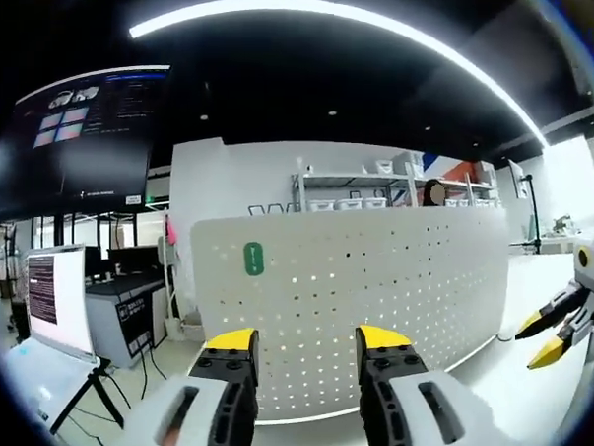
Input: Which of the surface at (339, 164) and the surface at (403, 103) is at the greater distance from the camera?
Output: surface at (339, 164)
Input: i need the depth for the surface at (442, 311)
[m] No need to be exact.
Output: 0.3
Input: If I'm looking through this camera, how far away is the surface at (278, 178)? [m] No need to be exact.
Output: 2.9
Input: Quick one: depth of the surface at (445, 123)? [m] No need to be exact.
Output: 2.5
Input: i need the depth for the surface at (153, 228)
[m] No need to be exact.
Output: 3.0
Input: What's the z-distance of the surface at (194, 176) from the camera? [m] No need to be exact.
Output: 2.6
